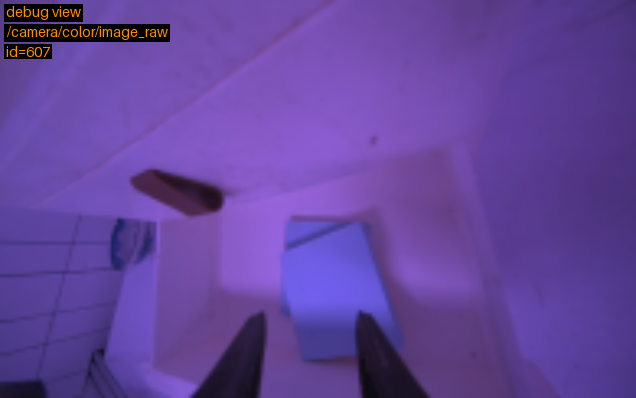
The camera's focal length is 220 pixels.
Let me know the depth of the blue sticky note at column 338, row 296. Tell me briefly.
15.7 cm or so.
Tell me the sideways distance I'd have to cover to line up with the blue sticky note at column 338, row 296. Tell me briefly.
Maybe 2.0 cm to the right.
